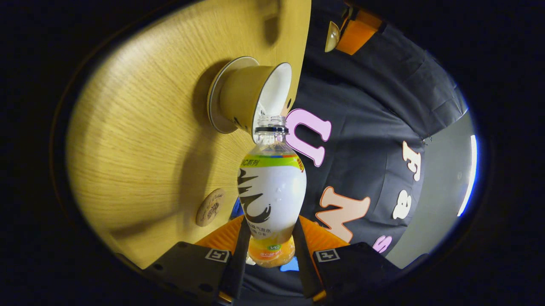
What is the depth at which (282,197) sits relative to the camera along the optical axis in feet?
0.35

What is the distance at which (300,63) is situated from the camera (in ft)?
1.50

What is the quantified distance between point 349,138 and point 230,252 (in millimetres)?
916

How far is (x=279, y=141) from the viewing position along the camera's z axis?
124 mm

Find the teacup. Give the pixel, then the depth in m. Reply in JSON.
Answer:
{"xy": [250, 98], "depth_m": 0.091}

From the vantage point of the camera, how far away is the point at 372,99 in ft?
2.37

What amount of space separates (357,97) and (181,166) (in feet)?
3.48

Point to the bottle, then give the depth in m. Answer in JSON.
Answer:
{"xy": [272, 191], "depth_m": 0.105}

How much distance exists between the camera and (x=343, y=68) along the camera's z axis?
609 mm

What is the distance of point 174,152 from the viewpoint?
102 mm

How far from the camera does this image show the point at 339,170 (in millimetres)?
720

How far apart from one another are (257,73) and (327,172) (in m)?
0.73

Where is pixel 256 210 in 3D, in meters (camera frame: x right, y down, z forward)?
(-0.014, 0.052, 0.107)

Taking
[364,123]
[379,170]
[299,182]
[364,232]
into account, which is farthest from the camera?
[364,123]

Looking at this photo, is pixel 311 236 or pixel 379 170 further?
pixel 379 170

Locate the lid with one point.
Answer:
(332,37)

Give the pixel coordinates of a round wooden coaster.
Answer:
(210,207)

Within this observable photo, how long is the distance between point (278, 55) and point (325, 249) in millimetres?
363

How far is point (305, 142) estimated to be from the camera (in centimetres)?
78.0

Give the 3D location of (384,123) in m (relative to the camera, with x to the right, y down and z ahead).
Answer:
(0.864, -0.294, 0.761)

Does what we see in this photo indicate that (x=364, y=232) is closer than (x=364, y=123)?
Yes
